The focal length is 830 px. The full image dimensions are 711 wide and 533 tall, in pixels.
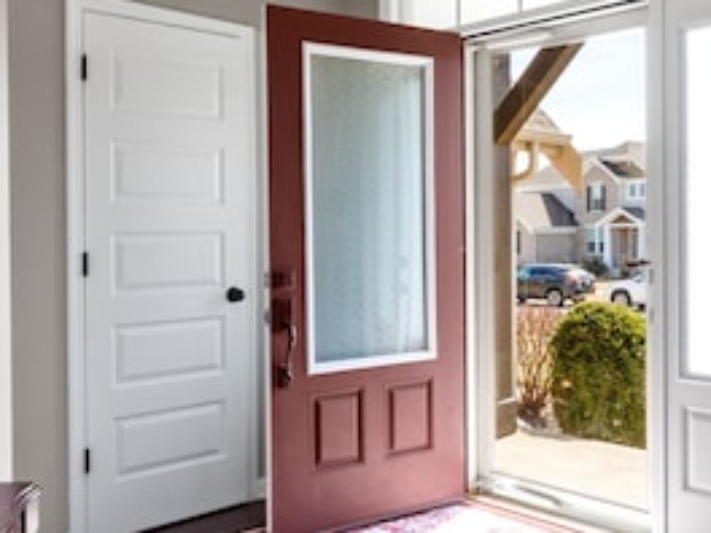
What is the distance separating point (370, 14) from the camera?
4043mm

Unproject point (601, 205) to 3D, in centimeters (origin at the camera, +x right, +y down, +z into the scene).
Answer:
(120, -30, 395)

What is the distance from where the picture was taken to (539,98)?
3.95 meters

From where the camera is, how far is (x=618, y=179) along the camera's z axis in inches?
152

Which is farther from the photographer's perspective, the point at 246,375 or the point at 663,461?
the point at 246,375

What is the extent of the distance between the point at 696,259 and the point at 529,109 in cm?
135

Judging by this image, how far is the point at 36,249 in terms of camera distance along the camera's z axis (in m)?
3.21

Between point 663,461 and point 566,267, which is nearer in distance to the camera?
point 663,461

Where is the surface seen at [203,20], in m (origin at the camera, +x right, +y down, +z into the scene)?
(-0.65, -1.06, 3.59)

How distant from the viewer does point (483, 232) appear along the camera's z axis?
3858 mm

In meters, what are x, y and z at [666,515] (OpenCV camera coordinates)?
(1.14, 0.90, 3.01)

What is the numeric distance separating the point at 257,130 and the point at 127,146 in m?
0.61

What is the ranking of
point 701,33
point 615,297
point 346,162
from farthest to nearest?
point 615,297, point 346,162, point 701,33

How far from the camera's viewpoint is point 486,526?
3412 millimetres

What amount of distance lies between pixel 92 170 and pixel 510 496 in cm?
227

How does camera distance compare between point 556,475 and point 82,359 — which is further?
point 556,475

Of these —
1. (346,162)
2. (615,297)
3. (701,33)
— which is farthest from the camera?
(615,297)

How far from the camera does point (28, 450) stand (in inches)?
127

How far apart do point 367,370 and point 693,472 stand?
131 centimetres

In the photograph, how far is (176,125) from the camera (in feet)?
11.5

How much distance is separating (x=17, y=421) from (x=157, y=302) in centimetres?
68

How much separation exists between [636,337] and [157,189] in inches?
95.2

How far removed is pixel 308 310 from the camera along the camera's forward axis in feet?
10.9
